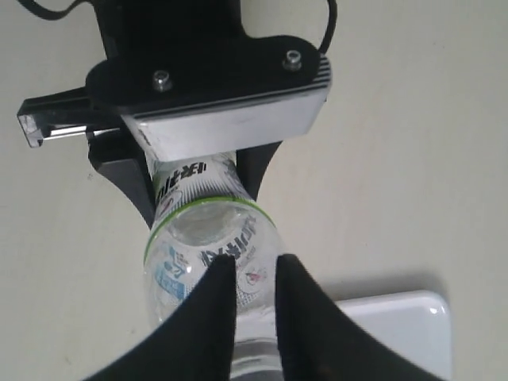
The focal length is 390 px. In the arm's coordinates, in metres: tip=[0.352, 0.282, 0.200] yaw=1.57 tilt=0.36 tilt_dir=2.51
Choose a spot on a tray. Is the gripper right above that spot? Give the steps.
Tray: pixel (397, 334)
Spot straight below the gripper: (194, 200)
Error right in the image ≈ 0.195 m
Error up in the image ≈ -0.131 m
Image right, in the arm's axes = (cos(yaw), sin(yaw)) = (cos(1.57), sin(1.57)) = (0.001, 1.000)
Image up, in the arm's axes = (-sin(yaw), cos(yaw)) = (-1.000, 0.001)
Move = error right · image right + error up · image up = 0.195 · (0.001, 1.000) + (-0.131) · (-1.000, 0.001) = (0.131, 0.195) m
Target = tip + move = (0.352, 0.282) + (0.131, 0.195) = (0.483, 0.477) m
Distance to move = √(0.131² + 0.195²) = 0.235 m
Lined up (within 0.02 m)? 0.235 ≥ 0.02, so no
